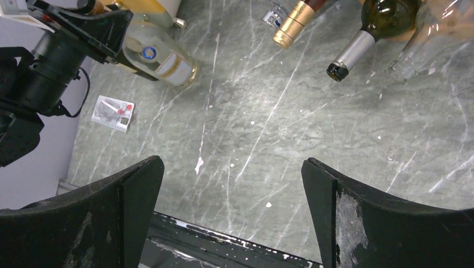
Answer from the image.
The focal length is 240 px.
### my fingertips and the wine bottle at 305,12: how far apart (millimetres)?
267mm.

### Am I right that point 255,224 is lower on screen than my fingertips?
Yes.

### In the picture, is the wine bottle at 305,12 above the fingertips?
Yes.

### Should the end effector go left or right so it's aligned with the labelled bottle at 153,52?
Left.

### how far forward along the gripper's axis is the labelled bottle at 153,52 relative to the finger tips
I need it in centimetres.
33.2cm.

